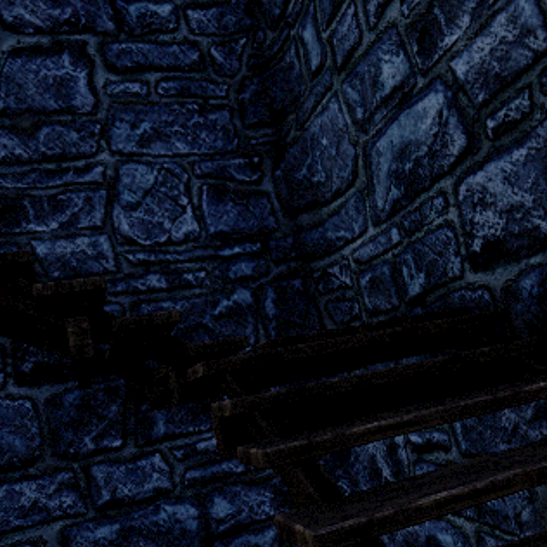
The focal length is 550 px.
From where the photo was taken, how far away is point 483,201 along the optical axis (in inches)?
124

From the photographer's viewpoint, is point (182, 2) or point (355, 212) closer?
point (355, 212)

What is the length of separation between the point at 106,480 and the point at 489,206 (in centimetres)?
347

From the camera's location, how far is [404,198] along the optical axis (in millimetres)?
3864

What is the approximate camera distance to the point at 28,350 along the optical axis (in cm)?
442

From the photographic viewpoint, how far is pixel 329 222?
4949 mm

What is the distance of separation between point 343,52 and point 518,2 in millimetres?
1767

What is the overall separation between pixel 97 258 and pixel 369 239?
7.60ft

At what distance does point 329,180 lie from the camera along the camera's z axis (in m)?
4.86

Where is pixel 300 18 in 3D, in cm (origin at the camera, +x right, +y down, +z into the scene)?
(23, -223, 504)

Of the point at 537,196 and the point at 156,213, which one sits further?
the point at 156,213

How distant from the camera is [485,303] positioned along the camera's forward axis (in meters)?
3.22

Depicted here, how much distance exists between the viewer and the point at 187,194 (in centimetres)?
521

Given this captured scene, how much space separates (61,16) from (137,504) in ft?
14.6

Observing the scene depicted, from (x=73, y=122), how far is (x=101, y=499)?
10.7 feet

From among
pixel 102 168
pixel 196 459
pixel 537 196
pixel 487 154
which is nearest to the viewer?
pixel 537 196

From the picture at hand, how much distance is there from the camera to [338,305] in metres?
4.96

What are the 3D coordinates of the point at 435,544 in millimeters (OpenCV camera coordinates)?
(1179, 1989, 3945)

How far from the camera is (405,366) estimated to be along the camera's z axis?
2431mm

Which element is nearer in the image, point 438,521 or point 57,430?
point 438,521

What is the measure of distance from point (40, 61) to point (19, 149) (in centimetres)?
89

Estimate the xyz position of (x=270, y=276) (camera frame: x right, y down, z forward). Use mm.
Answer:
(-31, 39, 5256)

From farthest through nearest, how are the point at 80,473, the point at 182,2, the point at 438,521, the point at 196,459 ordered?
the point at 182,2
the point at 196,459
the point at 80,473
the point at 438,521
